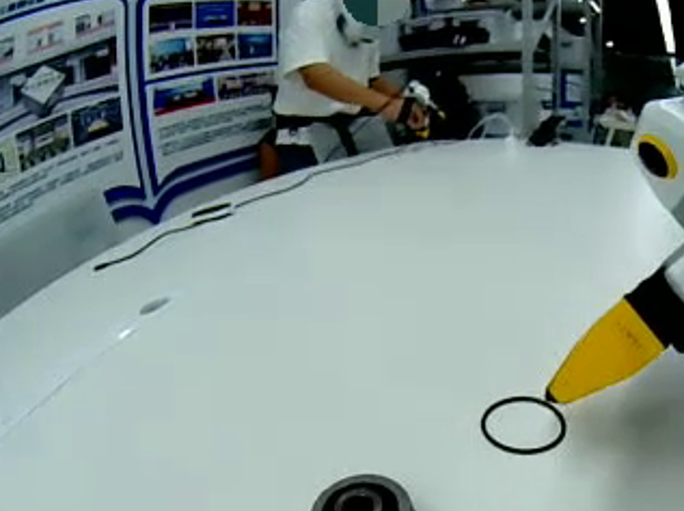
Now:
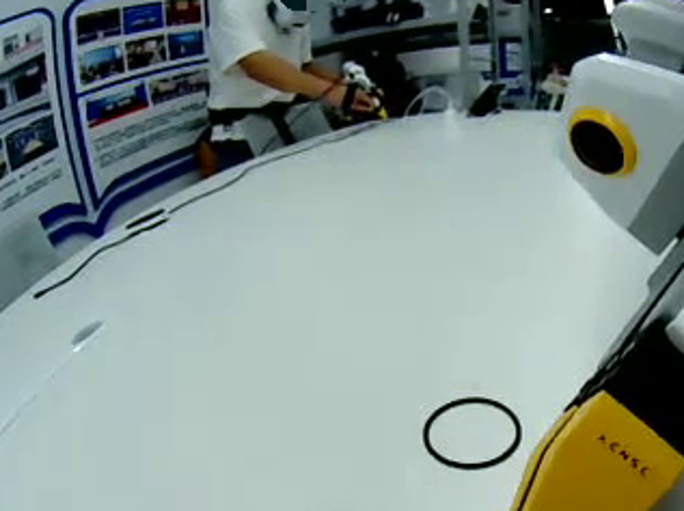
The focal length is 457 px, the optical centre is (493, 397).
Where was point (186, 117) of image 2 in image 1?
[250, 117]
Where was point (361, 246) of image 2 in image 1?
[427, 258]
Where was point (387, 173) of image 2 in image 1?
[450, 193]
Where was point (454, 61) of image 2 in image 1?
[516, 88]
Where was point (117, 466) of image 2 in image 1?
[186, 423]
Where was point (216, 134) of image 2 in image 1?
[282, 138]
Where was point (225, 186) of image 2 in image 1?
[292, 187]
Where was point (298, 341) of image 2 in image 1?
[369, 334]
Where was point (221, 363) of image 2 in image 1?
[293, 345]
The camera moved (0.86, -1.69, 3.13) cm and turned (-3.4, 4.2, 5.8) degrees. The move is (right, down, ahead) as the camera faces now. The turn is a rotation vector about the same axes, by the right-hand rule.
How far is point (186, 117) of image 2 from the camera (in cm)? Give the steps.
In image 1: (250, 117)
Lens distortion: too large to triangulate
Depth by eye ~ 173.1 cm
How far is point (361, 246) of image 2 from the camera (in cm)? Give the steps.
In image 1: (427, 258)
Lens distortion: too large to triangulate
Depth by eye ~ 39.4 cm
